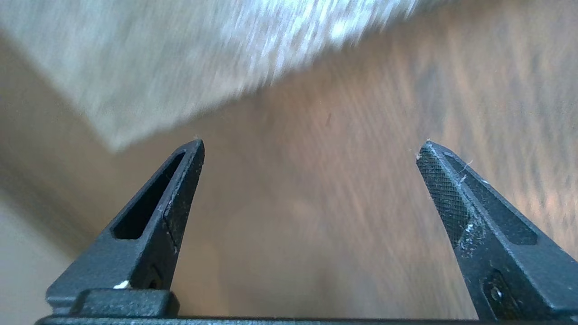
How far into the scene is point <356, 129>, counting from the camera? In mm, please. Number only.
192
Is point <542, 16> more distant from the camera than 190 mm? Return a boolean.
false
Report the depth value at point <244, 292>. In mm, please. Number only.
490
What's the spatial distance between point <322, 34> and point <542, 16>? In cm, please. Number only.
9.3
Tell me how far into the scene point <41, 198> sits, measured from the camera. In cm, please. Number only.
61.0
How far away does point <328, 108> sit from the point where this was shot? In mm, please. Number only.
192
